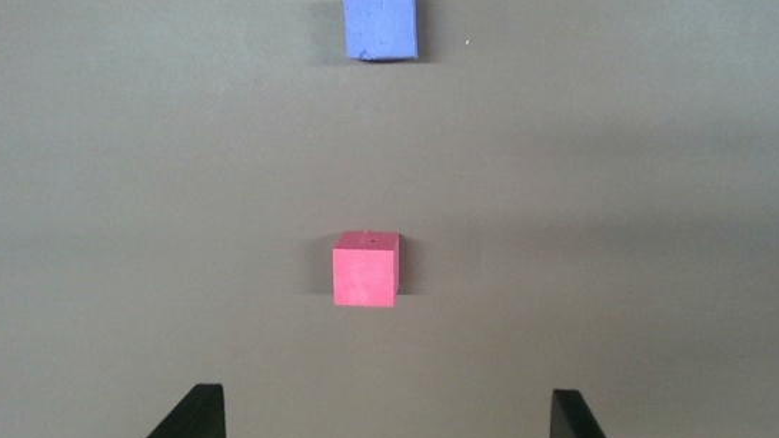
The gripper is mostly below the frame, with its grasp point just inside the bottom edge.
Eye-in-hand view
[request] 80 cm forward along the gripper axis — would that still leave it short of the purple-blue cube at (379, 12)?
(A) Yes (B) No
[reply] B
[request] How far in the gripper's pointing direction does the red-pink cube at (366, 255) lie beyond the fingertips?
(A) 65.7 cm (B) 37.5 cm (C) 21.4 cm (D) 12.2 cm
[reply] B
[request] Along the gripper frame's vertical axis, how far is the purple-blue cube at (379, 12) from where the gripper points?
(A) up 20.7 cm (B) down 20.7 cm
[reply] A
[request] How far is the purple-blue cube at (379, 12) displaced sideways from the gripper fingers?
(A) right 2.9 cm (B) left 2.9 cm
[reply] B
